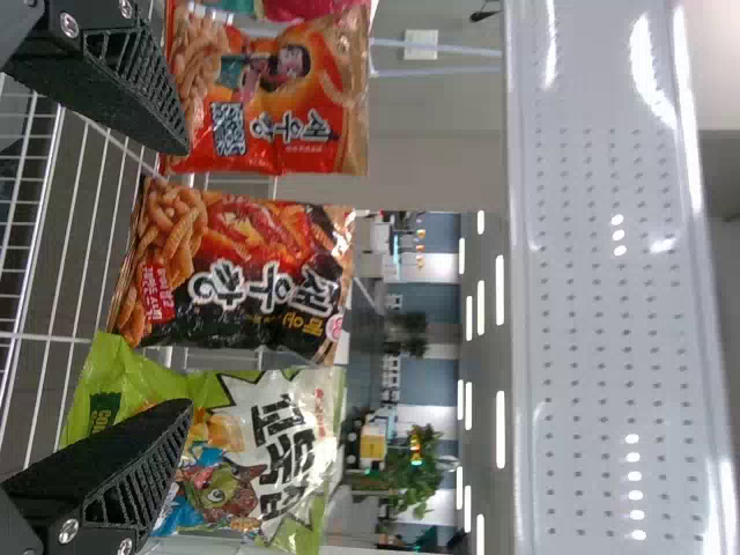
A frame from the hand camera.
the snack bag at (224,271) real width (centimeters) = 13.8
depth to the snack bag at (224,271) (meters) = 0.390
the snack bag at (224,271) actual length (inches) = 7.6
